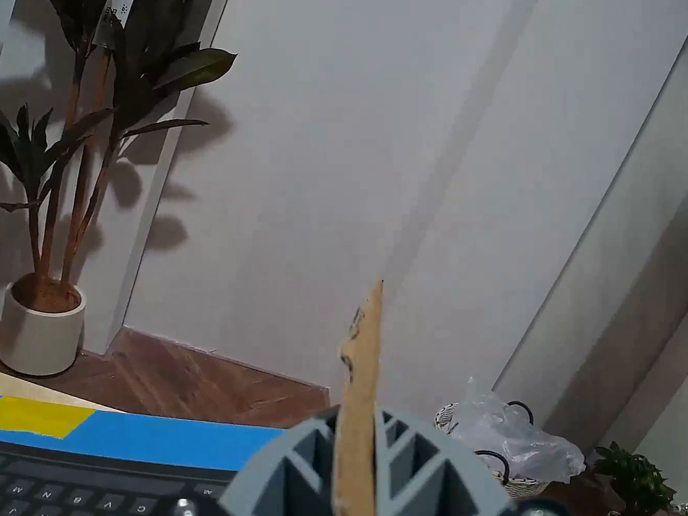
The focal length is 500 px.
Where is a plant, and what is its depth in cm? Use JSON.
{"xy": [640, 483], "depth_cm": 181.8}
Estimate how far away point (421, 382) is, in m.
1.761
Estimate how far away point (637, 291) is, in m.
1.993
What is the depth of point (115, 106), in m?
1.207
